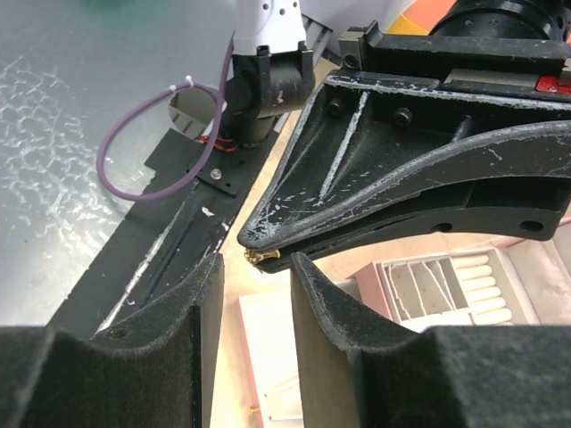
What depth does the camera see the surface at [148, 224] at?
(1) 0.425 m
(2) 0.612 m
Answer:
1
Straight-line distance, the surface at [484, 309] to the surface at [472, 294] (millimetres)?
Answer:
20 mm.
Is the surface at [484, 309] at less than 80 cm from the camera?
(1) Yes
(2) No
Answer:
1
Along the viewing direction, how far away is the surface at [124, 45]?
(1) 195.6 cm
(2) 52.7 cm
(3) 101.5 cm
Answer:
2
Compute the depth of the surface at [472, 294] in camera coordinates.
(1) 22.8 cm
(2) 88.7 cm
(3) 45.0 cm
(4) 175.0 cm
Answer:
3
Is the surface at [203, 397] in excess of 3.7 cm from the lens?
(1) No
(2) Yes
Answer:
2
